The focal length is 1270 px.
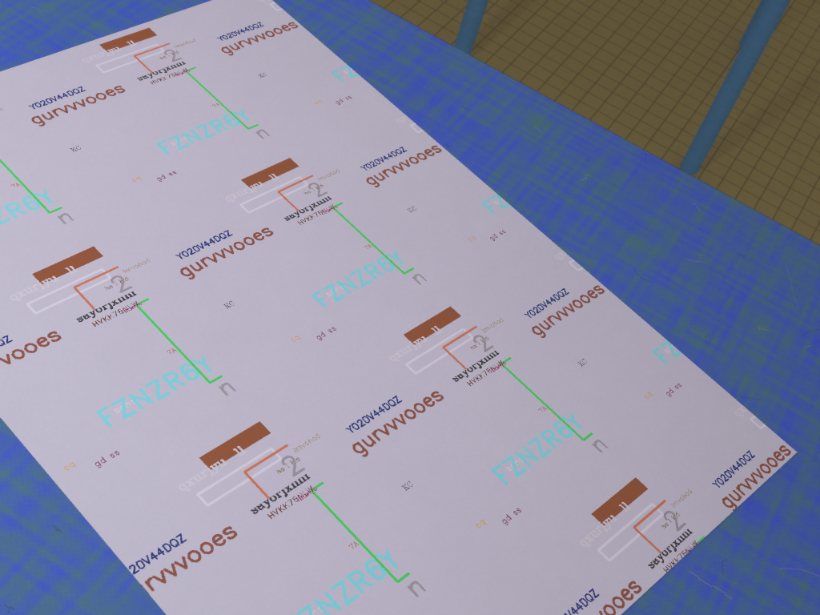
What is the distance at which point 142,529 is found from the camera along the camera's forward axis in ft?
1.190

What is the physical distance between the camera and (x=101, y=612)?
0.344 metres

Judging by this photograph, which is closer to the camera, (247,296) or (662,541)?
(662,541)

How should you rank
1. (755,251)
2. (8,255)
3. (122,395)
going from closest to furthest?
1. (122,395)
2. (8,255)
3. (755,251)

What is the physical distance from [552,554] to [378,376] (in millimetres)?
82

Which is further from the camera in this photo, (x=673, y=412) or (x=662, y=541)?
(x=673, y=412)

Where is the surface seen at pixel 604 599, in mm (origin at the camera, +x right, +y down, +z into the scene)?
(59, 88, 383)

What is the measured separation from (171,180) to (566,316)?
0.496 ft

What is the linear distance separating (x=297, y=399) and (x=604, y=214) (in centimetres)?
16.3

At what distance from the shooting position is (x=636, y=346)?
458mm

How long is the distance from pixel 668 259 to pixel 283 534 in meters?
0.202

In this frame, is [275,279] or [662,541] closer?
[662,541]

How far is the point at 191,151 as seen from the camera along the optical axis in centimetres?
47.1

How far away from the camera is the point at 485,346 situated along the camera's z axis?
441 millimetres

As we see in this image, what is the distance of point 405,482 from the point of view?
395 millimetres

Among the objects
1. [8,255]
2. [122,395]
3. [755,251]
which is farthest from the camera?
[755,251]

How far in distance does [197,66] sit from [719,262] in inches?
8.70

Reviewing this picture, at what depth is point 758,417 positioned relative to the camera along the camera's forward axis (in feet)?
1.472

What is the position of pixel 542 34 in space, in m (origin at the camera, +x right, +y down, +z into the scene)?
(0.210, -0.432, 2.006)

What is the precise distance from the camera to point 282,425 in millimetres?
398

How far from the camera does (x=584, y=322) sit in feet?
1.508

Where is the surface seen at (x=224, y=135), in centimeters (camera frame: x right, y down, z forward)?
(-7.0, -6.5, 48.1)

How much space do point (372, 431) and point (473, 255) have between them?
0.308ft
